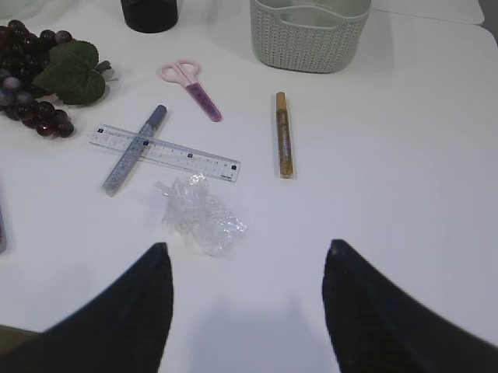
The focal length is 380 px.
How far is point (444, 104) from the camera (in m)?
0.508
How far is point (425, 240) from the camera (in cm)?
38.5
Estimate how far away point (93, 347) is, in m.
0.066
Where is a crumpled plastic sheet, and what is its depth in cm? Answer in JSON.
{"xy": [198, 214], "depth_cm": 38.5}
